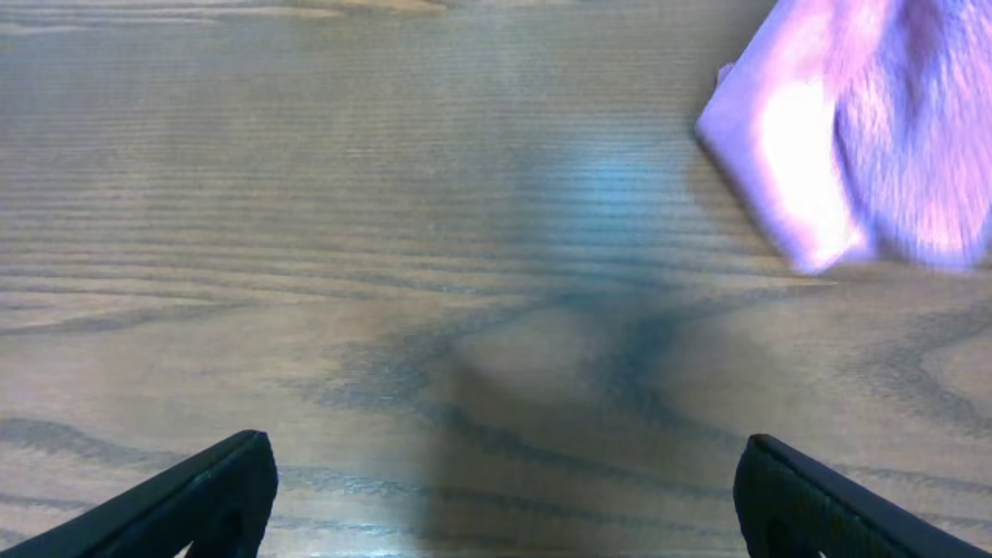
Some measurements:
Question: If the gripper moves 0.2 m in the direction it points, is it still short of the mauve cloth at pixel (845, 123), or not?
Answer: Nope

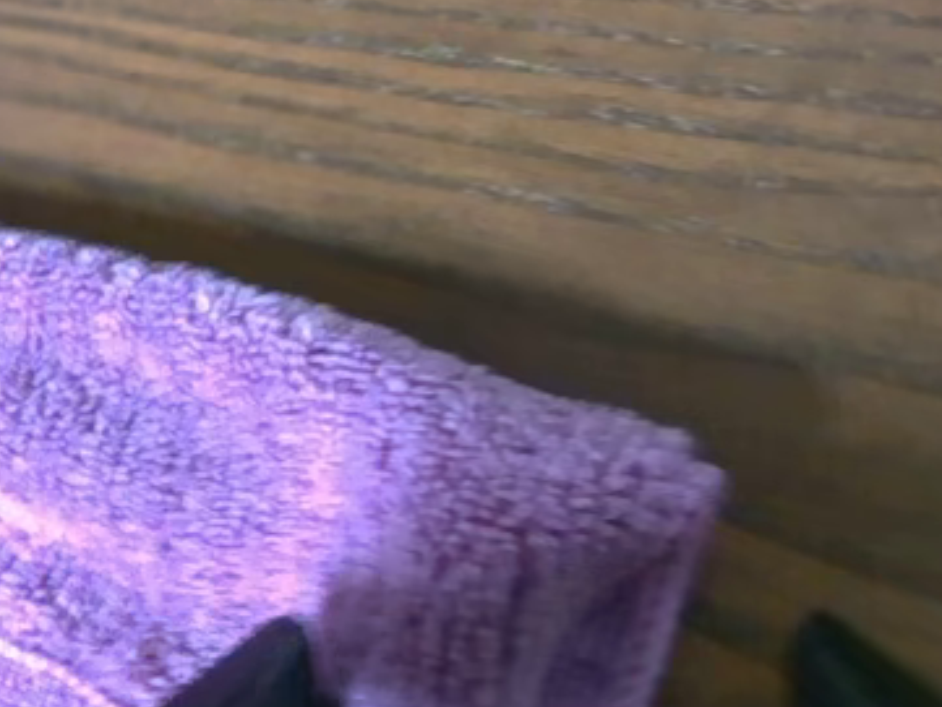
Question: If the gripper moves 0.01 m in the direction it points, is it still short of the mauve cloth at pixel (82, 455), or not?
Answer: Yep

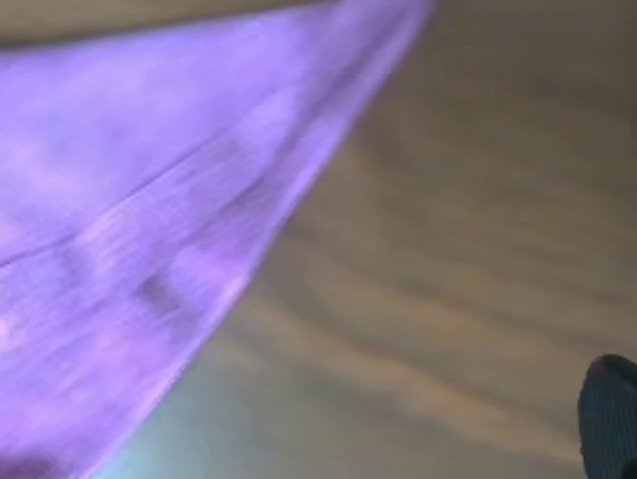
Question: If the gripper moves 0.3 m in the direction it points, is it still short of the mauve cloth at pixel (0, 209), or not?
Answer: Nope

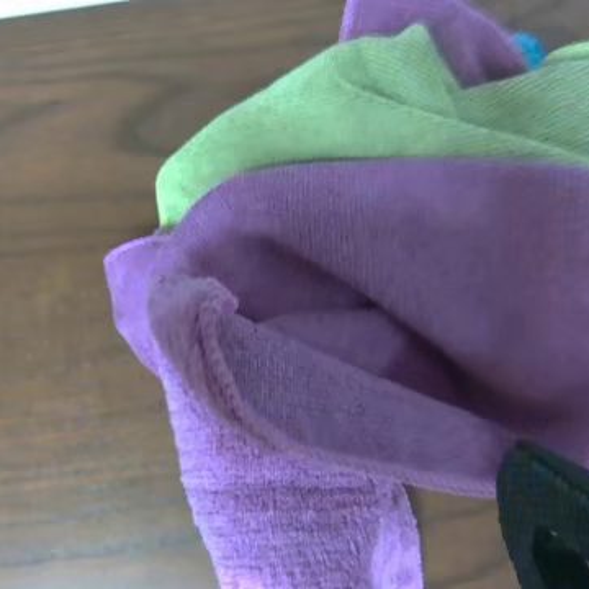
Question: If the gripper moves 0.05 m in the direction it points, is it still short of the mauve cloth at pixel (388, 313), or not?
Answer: Yep

